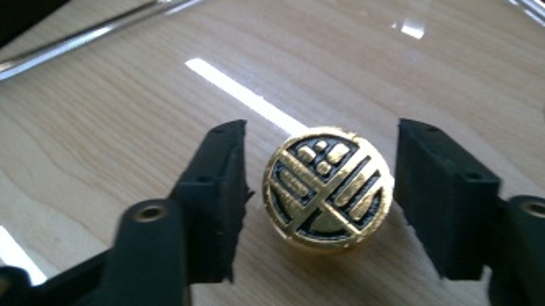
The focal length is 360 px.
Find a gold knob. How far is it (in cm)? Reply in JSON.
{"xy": [328, 182], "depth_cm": 9.0}
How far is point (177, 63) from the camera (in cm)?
15.4
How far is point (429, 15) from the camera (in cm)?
15.6
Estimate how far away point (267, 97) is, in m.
0.14
